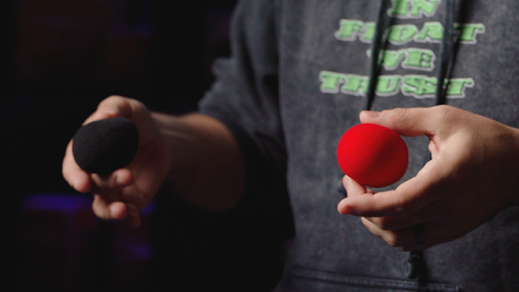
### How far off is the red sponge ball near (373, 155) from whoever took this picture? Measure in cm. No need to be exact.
32 cm

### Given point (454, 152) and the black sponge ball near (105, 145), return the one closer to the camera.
point (454, 152)

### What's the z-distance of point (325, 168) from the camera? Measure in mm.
475 mm

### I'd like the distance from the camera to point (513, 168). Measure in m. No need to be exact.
0.32 m

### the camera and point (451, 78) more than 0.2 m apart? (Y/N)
Y

